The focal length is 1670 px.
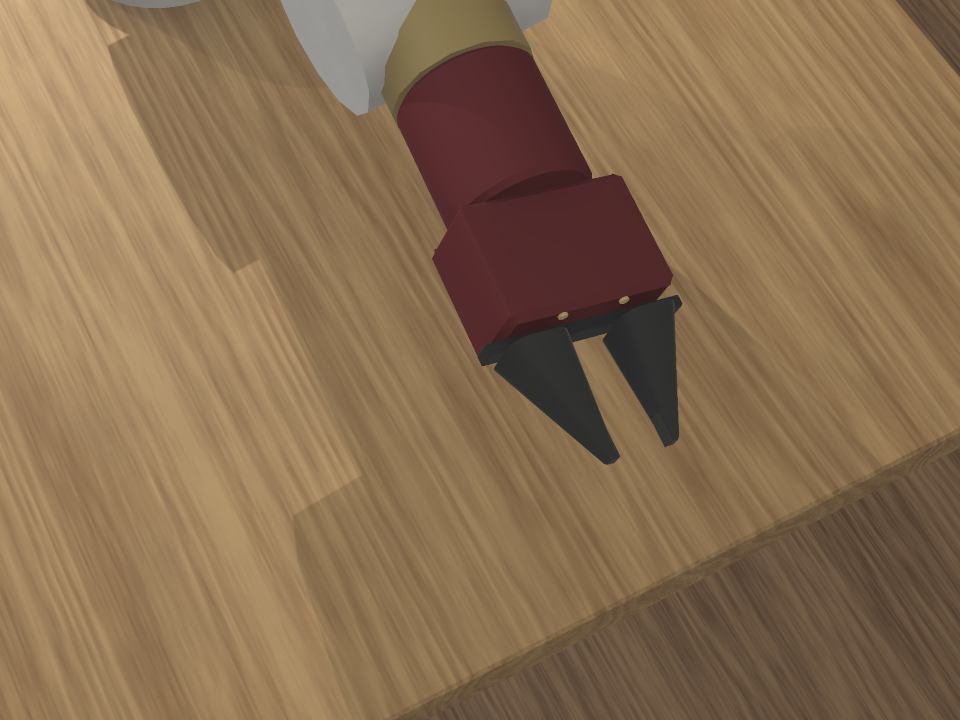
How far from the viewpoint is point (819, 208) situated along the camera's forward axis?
967 millimetres

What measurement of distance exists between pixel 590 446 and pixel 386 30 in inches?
8.81

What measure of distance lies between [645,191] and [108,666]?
0.40m

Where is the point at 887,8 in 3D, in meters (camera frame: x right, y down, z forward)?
(0.254, -0.219, 1.037)

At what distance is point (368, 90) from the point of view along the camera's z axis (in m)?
0.81

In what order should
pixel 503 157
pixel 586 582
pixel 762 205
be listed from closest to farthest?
pixel 503 157 < pixel 586 582 < pixel 762 205

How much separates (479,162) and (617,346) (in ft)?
0.35

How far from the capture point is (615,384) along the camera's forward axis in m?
0.92

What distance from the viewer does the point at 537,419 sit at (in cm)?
90.6

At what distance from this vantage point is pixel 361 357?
928 mm

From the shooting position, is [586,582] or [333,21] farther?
[586,582]

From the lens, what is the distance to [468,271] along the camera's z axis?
2.523 feet

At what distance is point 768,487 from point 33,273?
1.423 feet

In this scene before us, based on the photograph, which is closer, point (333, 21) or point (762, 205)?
point (333, 21)

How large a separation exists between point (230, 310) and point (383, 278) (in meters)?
0.09

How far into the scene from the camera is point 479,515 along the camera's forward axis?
2.888ft

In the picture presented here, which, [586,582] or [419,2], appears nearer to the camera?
[419,2]

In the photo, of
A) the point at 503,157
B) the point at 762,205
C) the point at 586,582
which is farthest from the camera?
the point at 762,205

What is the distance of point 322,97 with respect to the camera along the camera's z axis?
40.00 inches

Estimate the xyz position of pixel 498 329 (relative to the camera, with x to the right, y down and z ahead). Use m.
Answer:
(0.008, -0.014, 0.757)

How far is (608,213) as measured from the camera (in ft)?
2.59

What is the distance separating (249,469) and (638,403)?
0.701 feet

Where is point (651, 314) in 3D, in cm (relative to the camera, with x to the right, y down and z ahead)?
(8.0, -2.1, 77.7)
